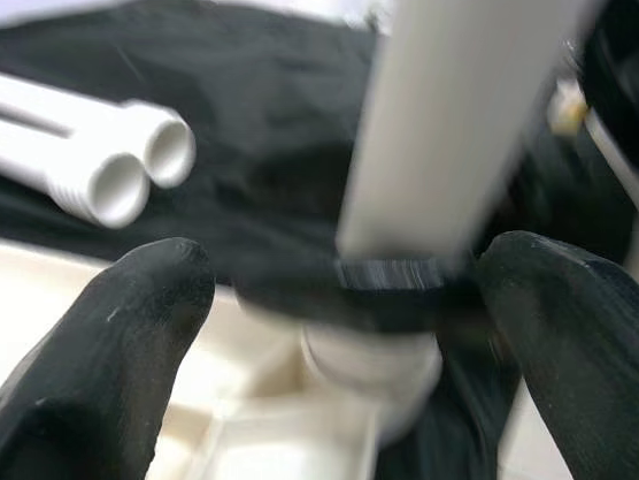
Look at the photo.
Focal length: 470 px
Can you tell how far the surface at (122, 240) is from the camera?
About 0.249 meters
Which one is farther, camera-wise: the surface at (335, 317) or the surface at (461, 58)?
The surface at (335, 317)
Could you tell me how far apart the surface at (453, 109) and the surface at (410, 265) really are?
About 0.035 meters
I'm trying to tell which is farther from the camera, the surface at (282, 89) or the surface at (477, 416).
The surface at (282, 89)
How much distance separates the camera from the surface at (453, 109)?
About 0.100 meters
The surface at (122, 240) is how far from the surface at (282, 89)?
About 0.226 meters
